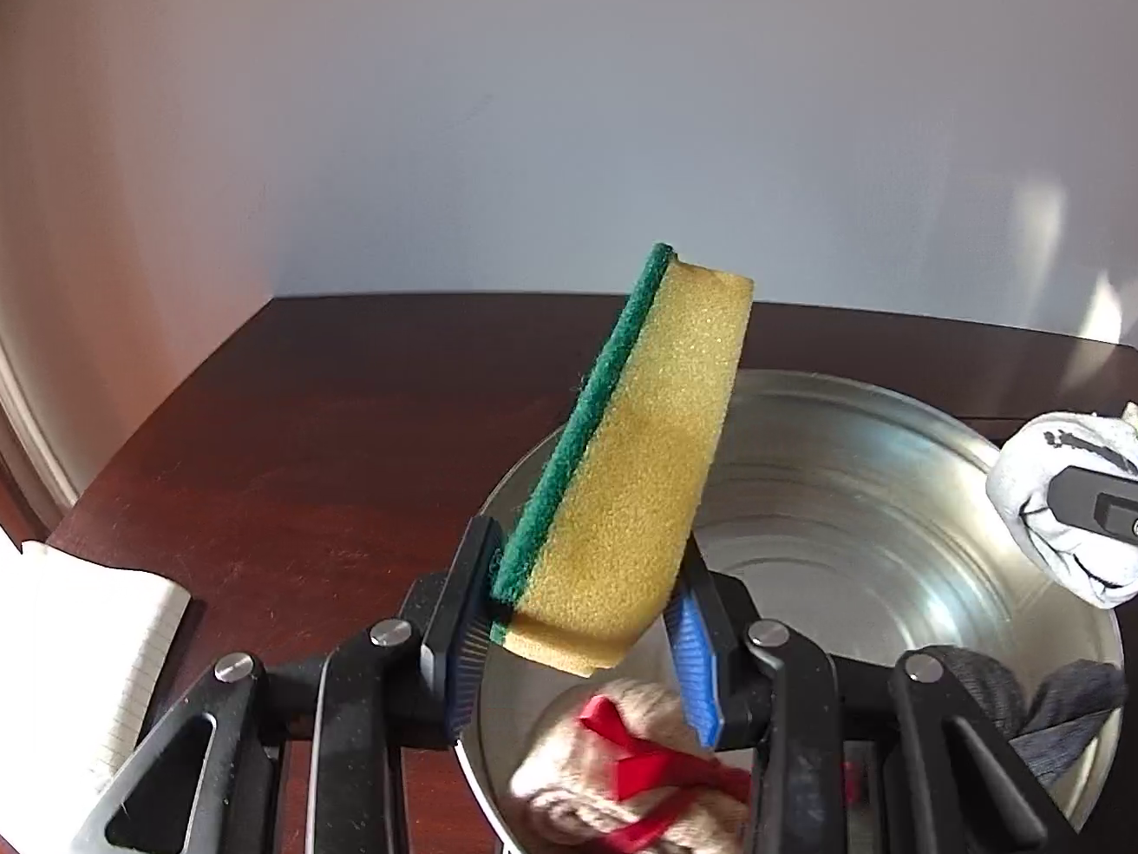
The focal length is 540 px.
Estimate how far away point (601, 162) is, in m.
0.438
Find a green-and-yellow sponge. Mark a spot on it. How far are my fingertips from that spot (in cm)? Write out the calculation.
Where the fingertips would meet: at (571, 533), depth ≈ 13.1 cm
Green-and-yellow sponge: at (591, 561), depth ≈ 9.3 cm
Forward = object depth - fingertip depth = 9.3 - 13.1 = -3.8 cm
Right of the fingertips ≈ 0.4 cm
Down from the fingertips ≈ -0.5 cm
Total distance = √(forward² + right² + down²) = √((-3.8)² + 0.4² + (-0.5)²) = 3.9 cm
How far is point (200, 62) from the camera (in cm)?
37.0
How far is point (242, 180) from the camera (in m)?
0.449
